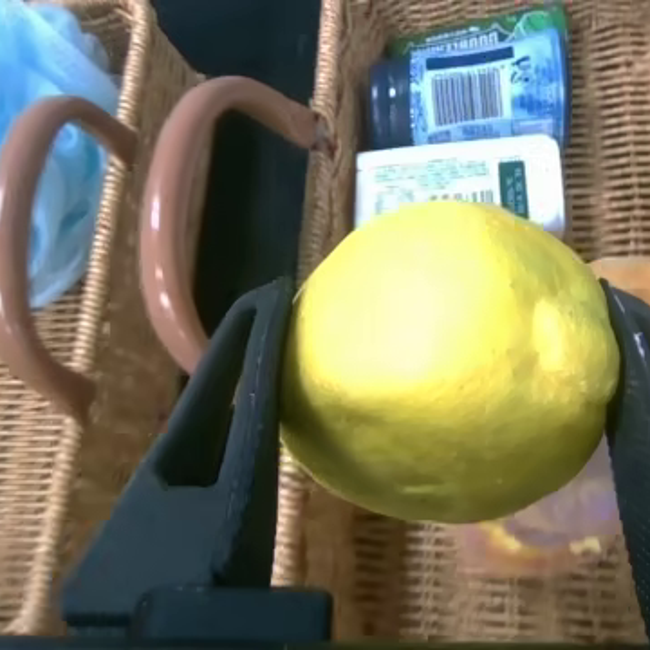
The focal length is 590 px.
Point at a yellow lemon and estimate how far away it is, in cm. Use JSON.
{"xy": [446, 363], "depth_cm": 9.6}
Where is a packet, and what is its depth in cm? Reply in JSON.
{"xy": [461, 172], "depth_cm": 22.3}
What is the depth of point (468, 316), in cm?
9.8
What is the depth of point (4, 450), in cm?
28.9
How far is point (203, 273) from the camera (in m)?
0.284
